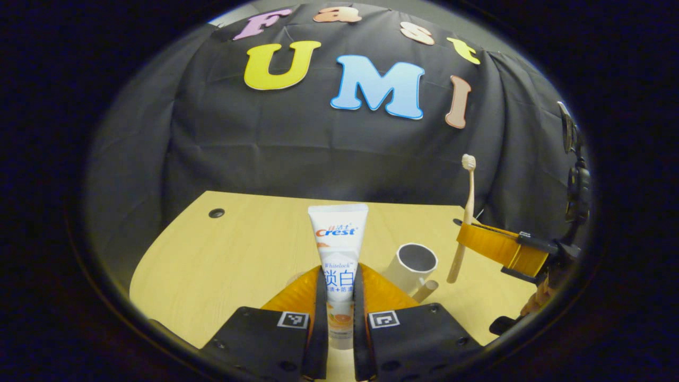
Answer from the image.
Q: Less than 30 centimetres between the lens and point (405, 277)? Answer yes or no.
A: yes
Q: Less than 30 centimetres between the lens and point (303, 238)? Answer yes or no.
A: no
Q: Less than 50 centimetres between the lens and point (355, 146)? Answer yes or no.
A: no
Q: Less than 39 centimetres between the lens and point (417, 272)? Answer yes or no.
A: yes
